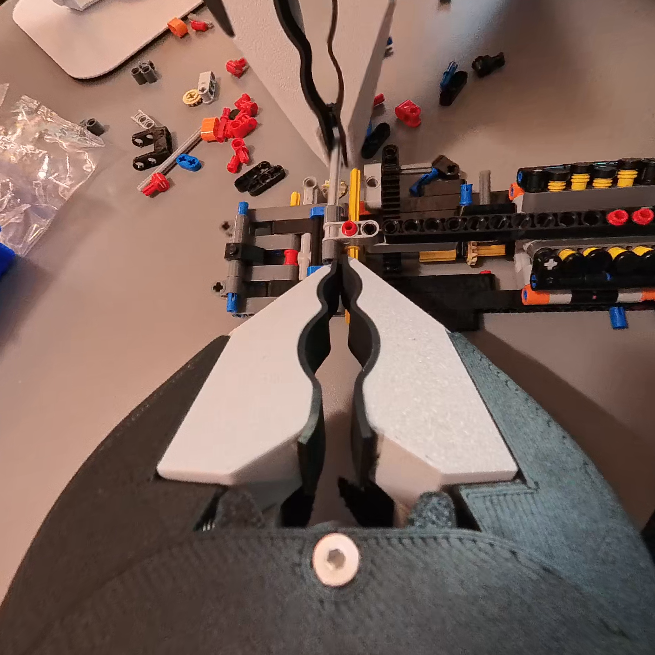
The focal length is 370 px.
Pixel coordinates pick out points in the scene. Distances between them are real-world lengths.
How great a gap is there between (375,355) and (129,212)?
19.9 centimetres

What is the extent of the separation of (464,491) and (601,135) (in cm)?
20.1

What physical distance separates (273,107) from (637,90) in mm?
198

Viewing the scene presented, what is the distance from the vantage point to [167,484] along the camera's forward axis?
0.065 metres

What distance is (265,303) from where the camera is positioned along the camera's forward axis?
0.570ft

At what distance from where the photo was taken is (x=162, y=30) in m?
0.267

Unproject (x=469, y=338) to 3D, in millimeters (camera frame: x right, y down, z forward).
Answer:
(61, 4, 159)

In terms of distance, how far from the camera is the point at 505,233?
0.472 feet

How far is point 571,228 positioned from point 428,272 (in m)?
0.058

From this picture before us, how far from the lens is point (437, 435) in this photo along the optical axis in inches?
2.79

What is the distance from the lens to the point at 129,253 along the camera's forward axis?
0.211 m

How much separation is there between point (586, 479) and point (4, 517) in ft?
0.740

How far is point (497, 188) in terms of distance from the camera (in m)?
0.177

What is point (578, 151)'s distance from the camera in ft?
0.571

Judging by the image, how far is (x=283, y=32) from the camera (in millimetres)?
129

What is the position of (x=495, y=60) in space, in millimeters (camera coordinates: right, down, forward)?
(93, -147, 192)

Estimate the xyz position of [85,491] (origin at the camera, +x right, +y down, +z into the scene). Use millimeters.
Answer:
(-39, 26, 64)
